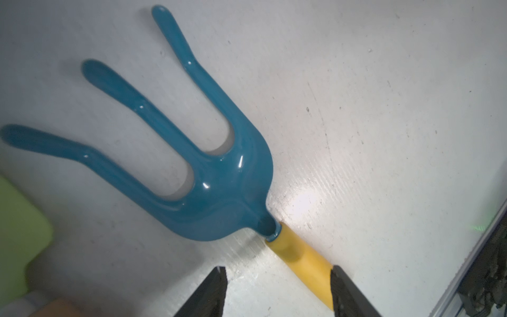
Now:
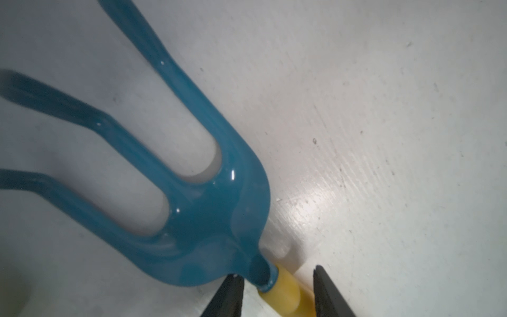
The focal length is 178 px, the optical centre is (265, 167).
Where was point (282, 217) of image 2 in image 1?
[282, 167]
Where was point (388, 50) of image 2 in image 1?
[357, 52]
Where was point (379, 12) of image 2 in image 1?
[350, 25]
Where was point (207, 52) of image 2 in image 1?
[234, 30]
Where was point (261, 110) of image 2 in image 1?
[271, 80]
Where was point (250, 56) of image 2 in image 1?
[265, 39]
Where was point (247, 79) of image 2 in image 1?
[262, 55]
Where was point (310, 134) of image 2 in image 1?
[304, 104]
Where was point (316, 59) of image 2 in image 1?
[310, 49]
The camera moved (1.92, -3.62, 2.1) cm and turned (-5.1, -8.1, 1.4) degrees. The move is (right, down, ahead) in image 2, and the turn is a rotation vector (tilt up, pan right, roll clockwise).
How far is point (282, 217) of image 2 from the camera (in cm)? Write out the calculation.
In image 1: (282, 167)
Lens distortion: small
Corrected for the turn = (282, 167) rotated by (5.1, 8.1, -1.4) degrees = (308, 150)
Disparity in y = 150 − 217 = -67 px
Pixels from centre = 150 − 167 = -17 px
Depth = (focal length × move down − pixels from centre × move ahead) / disparity = (178 × (-3.62) − (-17) × 2.1) / (-67) = (-644.36 − (-35.7)) / (-67) = -608.66 / (-67) = 9.1 cm
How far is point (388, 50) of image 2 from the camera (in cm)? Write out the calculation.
In image 1: (357, 52)
Lens distortion: small, but non-square pixels can throw off triangulation
Depth by eye ≈ 9.4 cm
